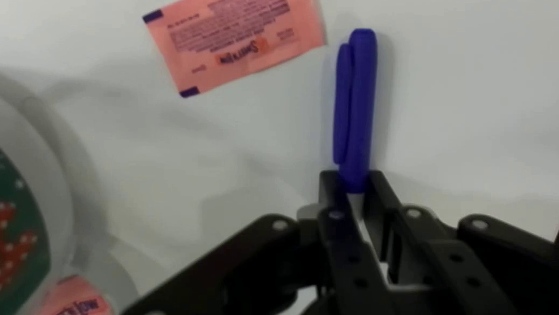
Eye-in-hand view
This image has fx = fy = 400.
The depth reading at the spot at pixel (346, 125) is 0.15 m.
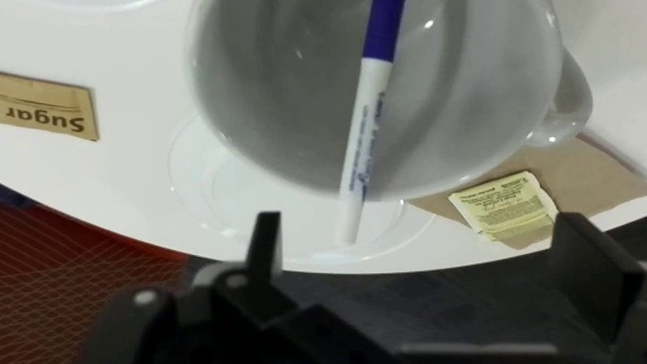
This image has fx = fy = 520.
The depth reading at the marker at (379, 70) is 0.19 m.
